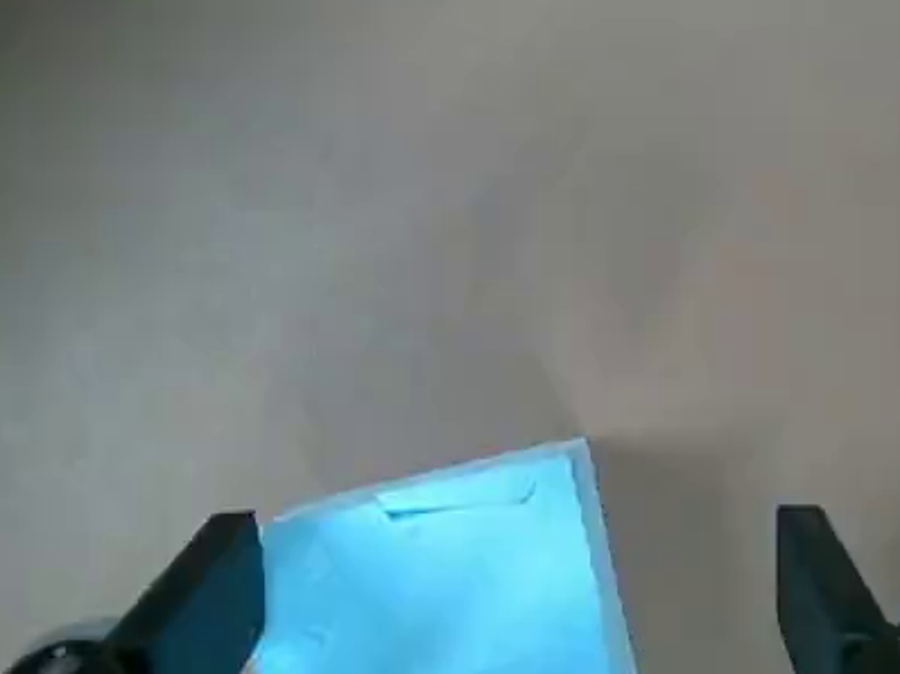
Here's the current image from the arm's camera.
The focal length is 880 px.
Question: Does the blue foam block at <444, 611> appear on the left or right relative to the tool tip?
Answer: Left.

